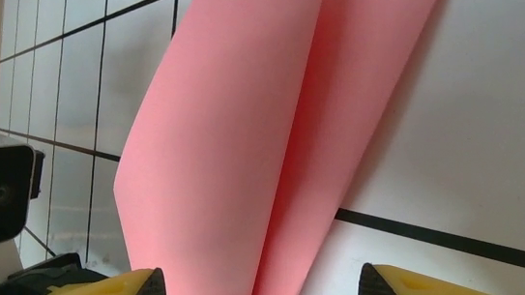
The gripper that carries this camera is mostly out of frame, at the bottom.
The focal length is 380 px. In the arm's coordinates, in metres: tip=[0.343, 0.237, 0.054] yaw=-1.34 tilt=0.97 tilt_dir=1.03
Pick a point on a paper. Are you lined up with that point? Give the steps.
Paper: at (225, 156)
Where the gripper would land, going straight down: (358, 266)
Offset right in the image: about -0.019 m
Offset up in the image: about 0.034 m
Image right, in the arm's axes = (cos(yaw), sin(yaw)) = (cos(-1.34), sin(-1.34)) = (0.229, -0.973)
Image up, in the arm's axes = (-sin(yaw), cos(yaw)) = (0.973, 0.229)
Move = offset right * image right + offset up * image up = -0.019 * (0.229, -0.973) + 0.034 * (0.973, 0.229) = (0.029, 0.026) m
New position = tip + move = (0.343, 0.237) + (0.029, 0.026) = (0.372, 0.263) m
Length of the move = sqrt(0.029^2 + 0.026^2) = 0.039 m
Lined up (within 0.02 m)? 0.039 >= 0.02, so no
